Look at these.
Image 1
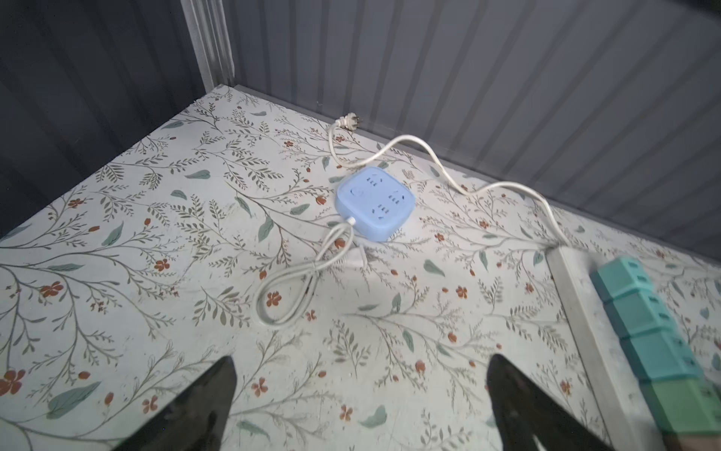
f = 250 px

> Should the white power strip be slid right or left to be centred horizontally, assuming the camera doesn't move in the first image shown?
Left
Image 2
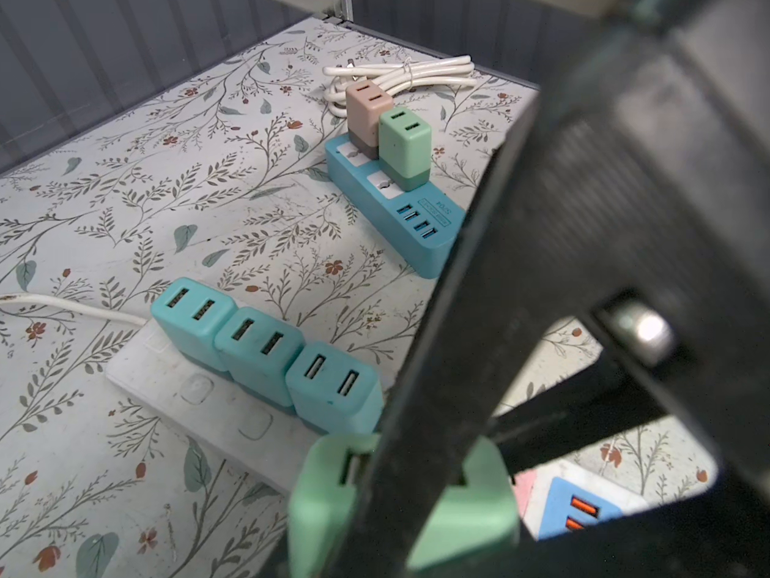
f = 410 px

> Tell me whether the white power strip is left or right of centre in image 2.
Left
